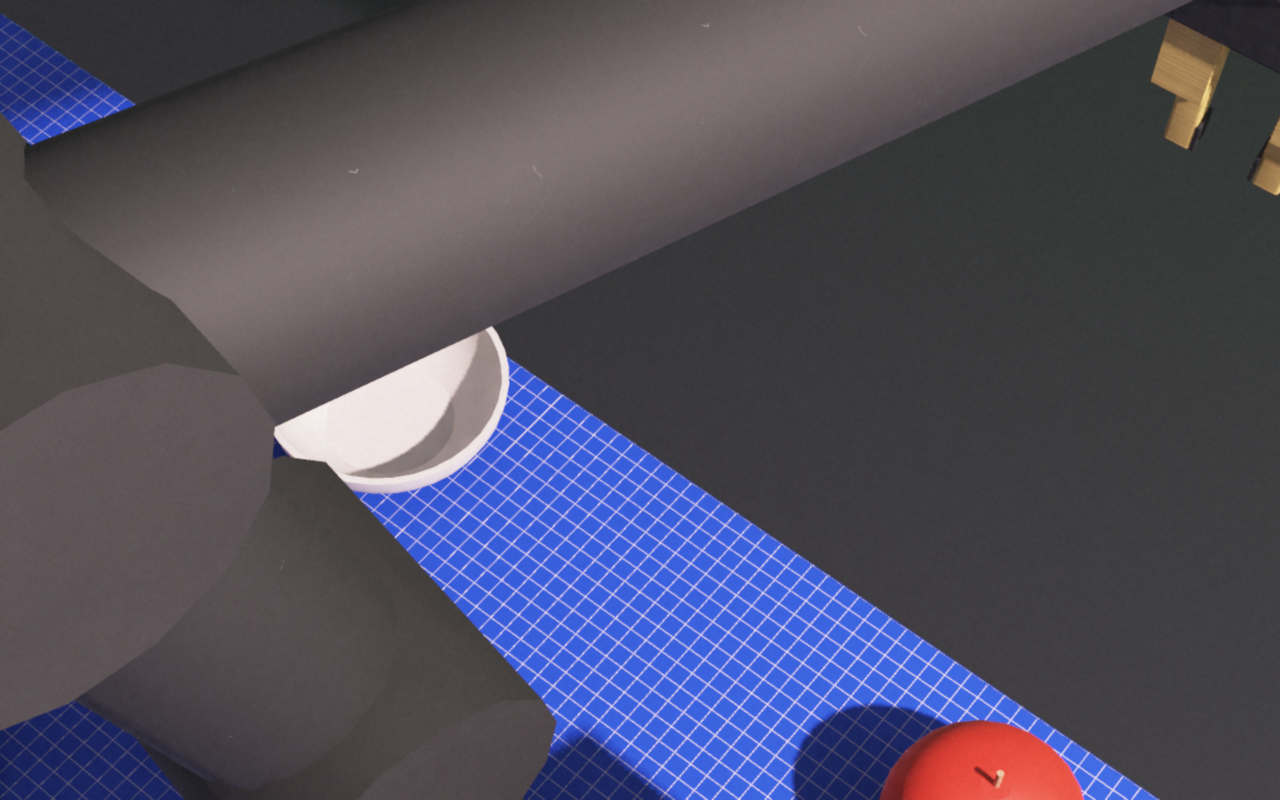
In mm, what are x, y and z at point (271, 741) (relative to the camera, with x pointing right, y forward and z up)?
(-104, 629, -96)

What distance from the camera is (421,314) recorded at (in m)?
0.512

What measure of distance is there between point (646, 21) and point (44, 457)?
18.3 cm

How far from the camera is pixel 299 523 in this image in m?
0.605

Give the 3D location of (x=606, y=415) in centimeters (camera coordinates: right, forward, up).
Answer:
(-2.6, 174.0, -1.2)

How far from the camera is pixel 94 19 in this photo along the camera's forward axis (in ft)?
6.453

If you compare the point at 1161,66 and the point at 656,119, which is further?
the point at 1161,66

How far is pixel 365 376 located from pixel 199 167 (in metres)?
0.066

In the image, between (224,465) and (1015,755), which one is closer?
(224,465)

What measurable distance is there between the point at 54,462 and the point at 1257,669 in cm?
132.7

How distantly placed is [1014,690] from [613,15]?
115.7 centimetres

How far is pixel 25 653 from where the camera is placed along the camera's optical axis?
477 millimetres

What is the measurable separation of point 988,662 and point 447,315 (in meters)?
1.166

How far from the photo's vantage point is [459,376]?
99.9 cm

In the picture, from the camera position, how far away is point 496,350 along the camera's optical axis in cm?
97.7

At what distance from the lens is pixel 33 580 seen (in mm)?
461

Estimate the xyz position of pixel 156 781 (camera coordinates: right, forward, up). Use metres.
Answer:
(-0.194, 0.897, -0.153)

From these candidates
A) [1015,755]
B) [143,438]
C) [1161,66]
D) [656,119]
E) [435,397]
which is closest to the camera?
[143,438]

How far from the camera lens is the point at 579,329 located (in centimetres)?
178.6

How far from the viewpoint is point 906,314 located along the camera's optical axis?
1800 mm

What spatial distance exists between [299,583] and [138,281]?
0.147m

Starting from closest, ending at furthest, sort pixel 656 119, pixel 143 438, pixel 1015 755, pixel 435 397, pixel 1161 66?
pixel 143 438 → pixel 656 119 → pixel 1015 755 → pixel 1161 66 → pixel 435 397
